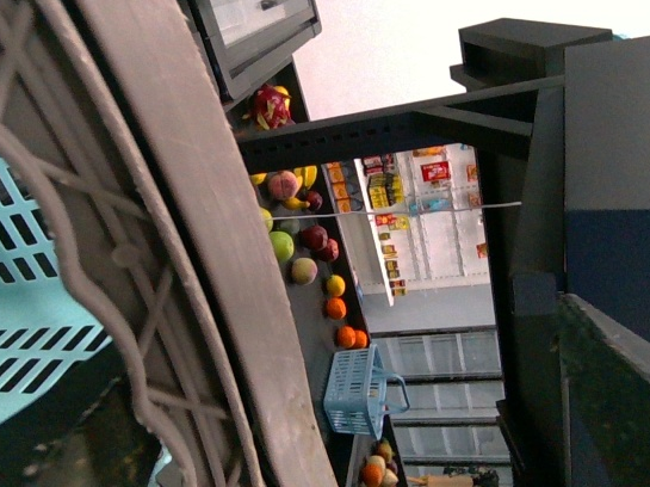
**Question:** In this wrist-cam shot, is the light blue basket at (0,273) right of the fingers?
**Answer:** No

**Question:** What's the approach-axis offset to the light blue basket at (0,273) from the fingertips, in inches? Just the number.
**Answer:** 6.3

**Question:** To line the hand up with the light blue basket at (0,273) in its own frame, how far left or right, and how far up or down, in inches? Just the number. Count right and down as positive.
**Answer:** (-8.6, 4.6)

